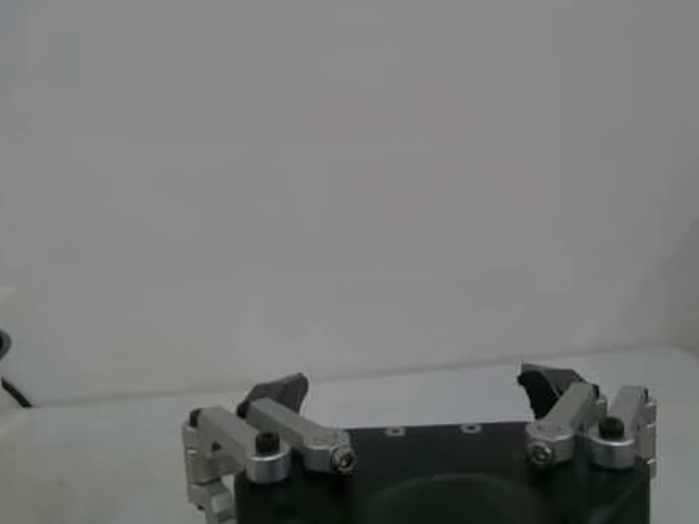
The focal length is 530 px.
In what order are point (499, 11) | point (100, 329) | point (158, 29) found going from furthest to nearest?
point (100, 329)
point (158, 29)
point (499, 11)

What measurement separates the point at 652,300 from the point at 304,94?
40.4 cm

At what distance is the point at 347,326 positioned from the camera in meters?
0.561

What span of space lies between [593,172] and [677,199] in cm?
8.7

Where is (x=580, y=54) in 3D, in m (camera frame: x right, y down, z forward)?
(0.210, -0.189, 0.459)

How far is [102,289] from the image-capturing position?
1.911 ft

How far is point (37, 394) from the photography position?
624 mm

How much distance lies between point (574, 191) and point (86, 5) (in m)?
0.496

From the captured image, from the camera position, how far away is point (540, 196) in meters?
0.497

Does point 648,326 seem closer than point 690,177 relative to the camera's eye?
No

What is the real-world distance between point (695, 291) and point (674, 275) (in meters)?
0.028

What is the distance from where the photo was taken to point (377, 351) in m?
0.564

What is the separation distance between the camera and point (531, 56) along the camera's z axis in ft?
1.524

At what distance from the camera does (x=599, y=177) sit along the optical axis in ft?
1.592

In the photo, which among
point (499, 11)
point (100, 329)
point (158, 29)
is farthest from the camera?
point (100, 329)

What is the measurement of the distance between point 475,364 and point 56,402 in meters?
0.480

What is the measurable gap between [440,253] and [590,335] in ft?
0.594

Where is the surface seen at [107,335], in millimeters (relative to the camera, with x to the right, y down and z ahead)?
(-266, 81, 596)

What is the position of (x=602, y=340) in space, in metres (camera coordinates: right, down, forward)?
(0.266, 0.083, 0.531)

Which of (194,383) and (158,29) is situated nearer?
(158,29)

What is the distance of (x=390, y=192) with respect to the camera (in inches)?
20.31

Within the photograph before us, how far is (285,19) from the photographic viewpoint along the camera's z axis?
48.5cm
